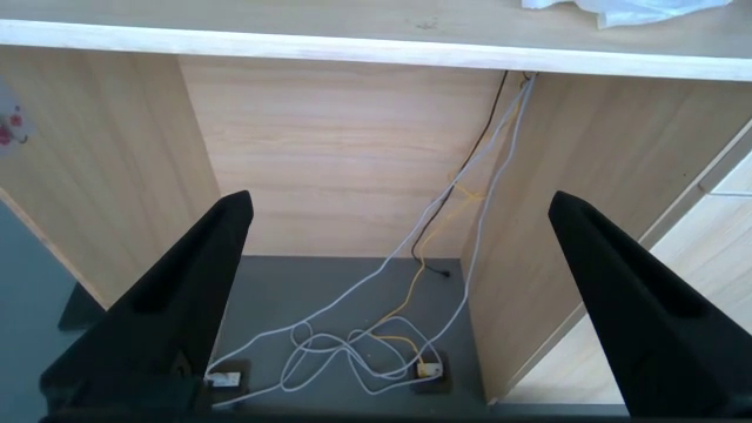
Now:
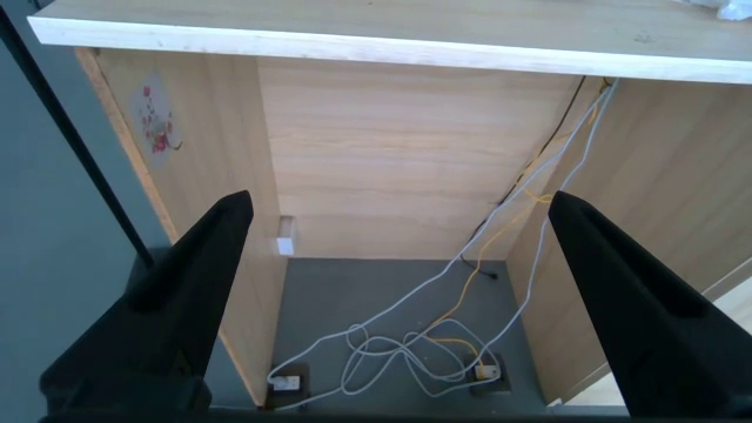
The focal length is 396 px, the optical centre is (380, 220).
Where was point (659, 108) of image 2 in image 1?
[567, 102]
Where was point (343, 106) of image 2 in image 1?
[269, 103]
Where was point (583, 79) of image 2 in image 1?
[505, 74]
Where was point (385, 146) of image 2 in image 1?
[318, 143]
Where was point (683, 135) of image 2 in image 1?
[583, 129]
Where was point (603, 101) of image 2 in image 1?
[524, 96]
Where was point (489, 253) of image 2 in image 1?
[441, 251]
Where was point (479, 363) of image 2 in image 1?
[420, 361]
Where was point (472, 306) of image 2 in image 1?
[421, 304]
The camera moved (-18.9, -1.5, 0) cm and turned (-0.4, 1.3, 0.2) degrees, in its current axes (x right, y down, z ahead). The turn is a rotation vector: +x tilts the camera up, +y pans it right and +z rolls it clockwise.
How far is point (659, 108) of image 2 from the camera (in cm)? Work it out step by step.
Same point in image 1: (567, 102)
Lens distortion: small
With the camera's turn undone = (567, 102) rotated by (0.4, -1.3, -0.2) degrees = (556, 100)
Shift in x = 556 - 659 = -103 px
Pixels from centre = 556 - 380 = 176 px
Depth = (focal length · move right - pixels from centre · move ahead) / shift = (396 · (-18.9) - 176 · 0) / (-103) = (-7484.4 - 0) / (-103) = -7484.4 / (-103) = 72.7 cm
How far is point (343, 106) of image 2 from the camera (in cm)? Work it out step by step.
Same point in image 1: (269, 103)
Lens distortion: small
With the camera's turn undone = (269, 103) rotated by (0.4, -1.3, -0.2) degrees = (259, 100)
Shift in x = 259 - 343 = -84 px
Pixels from centre = 259 - 380 = -121 px
Depth = (focal length · move right - pixels from centre · move ahead) / shift = (396 · (-18.9) - (-121) · 0) / (-84) = (-7484.4 - 0) / (-84) = -7484.4 / (-84) = 89.1 cm
